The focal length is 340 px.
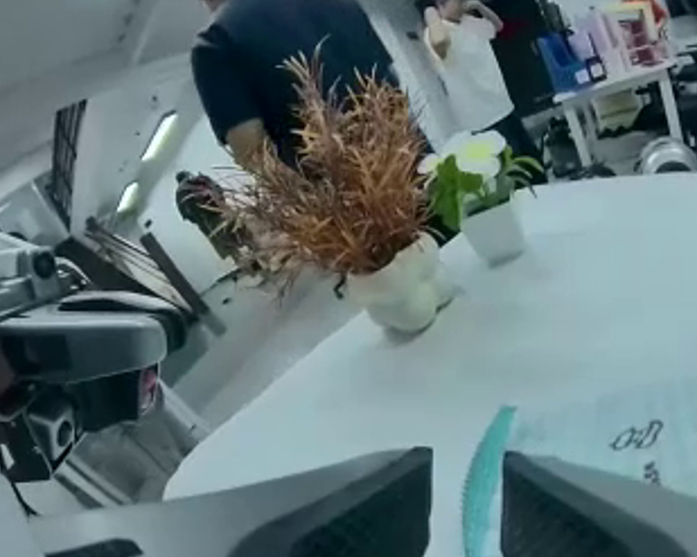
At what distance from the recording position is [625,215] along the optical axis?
283mm

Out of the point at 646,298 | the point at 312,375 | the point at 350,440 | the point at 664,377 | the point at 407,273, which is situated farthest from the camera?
the point at 312,375

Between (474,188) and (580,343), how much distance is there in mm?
183

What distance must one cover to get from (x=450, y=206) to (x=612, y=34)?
163.0cm

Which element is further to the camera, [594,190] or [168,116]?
[168,116]

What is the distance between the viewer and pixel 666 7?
2.158 m

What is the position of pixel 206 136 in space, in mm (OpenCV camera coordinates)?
(-1988, -1876, 4601)

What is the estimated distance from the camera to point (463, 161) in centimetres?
30.5

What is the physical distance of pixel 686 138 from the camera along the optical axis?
1265 millimetres

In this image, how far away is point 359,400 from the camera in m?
0.315

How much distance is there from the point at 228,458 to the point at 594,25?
194.5 cm

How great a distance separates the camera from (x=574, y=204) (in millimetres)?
371

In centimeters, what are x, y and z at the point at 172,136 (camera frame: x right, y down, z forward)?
(-271.1, -206.4, 502.1)

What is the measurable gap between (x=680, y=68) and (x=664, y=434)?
3399mm

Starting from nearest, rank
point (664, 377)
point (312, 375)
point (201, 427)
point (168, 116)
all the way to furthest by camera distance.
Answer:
point (664, 377) < point (312, 375) < point (201, 427) < point (168, 116)

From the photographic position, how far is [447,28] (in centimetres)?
150.5

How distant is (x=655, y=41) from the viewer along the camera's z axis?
42.13 inches

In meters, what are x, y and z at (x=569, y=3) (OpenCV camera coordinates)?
(2.448, -3.582, 2.987)

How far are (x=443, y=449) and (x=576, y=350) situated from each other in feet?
0.388

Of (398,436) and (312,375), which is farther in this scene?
(312,375)

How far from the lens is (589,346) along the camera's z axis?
0.636ft

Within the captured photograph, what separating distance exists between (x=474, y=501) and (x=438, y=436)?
6.2cm
